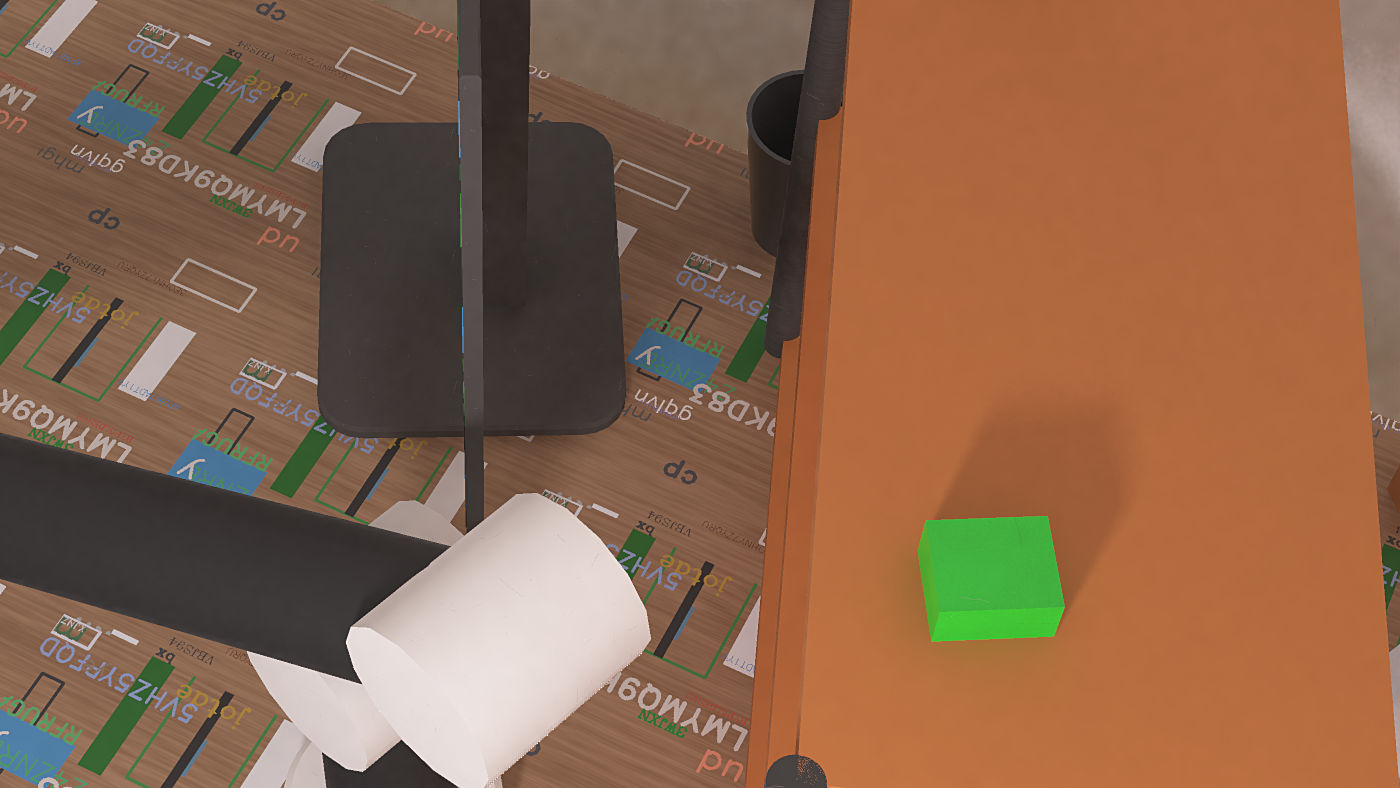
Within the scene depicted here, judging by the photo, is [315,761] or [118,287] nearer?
[315,761]

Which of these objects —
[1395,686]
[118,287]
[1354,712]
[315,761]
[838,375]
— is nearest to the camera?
[1354,712]

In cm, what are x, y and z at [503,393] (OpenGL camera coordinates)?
(-10.8, 0.0, -140.7)

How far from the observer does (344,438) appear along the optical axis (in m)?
1.395

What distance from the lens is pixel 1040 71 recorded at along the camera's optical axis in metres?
1.048

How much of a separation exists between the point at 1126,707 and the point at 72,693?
625mm

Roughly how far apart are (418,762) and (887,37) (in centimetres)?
38.8

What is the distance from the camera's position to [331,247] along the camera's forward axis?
1456 mm

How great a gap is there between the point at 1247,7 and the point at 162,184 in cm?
68.2

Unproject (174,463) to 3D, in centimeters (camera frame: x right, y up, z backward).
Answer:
(-28.4, -3.8, -137.9)

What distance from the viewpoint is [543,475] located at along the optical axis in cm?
139.0

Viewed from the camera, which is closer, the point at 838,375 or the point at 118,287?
the point at 838,375

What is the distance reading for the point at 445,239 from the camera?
1.464 m

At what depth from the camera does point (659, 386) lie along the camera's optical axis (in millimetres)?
1429

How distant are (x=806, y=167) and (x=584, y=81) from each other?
427 mm

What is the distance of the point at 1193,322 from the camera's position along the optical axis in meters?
0.980

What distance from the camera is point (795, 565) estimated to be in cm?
112.7
